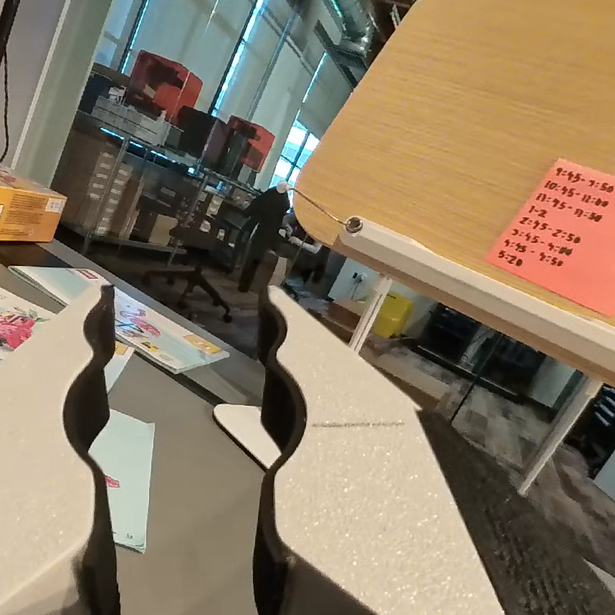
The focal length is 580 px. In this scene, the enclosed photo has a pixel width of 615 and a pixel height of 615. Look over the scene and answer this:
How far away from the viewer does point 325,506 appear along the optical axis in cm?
7.8

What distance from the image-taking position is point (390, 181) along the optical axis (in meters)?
0.437

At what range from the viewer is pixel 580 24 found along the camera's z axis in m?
0.436

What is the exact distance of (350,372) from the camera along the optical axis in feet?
0.349

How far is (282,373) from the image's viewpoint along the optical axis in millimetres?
103

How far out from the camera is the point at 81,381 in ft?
0.308
